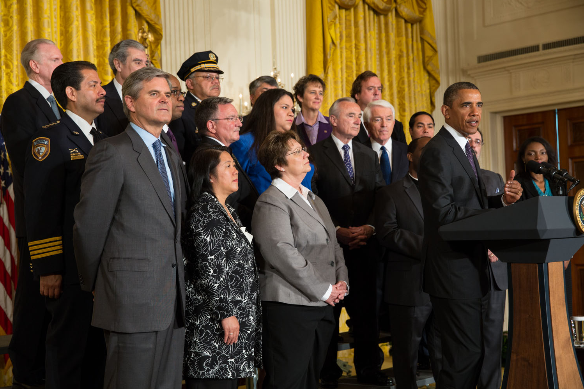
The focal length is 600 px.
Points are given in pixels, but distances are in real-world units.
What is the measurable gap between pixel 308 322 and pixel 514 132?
215 inches

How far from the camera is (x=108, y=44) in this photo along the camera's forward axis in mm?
4983

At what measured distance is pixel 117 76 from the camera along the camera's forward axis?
357 centimetres

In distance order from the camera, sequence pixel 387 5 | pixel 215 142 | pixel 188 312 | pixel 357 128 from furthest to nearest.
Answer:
pixel 387 5 > pixel 357 128 > pixel 215 142 > pixel 188 312

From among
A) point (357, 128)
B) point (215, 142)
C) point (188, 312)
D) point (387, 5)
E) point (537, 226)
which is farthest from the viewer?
point (387, 5)

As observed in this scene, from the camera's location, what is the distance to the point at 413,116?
15.6 ft

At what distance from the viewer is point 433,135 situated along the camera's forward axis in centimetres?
502

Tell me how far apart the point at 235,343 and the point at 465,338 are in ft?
3.39

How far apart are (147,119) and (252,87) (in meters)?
2.34

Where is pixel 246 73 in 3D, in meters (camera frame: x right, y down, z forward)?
(-0.46, -1.22, 6.02)

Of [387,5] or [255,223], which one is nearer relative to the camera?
[255,223]

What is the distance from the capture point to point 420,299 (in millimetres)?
3458

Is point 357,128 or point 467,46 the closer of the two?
point 357,128

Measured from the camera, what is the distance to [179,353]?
244 cm

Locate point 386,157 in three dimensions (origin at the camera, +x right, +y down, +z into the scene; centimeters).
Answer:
(70, -27, 437)

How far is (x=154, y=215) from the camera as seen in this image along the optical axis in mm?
2333

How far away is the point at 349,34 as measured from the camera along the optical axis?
23.1 ft

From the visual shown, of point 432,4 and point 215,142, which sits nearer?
point 215,142

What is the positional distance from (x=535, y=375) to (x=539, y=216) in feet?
2.03

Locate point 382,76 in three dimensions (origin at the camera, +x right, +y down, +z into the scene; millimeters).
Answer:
(1102, -1445, 7275)

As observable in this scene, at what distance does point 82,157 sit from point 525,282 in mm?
1998

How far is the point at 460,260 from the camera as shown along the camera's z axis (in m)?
2.74

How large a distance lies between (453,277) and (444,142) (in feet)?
2.09
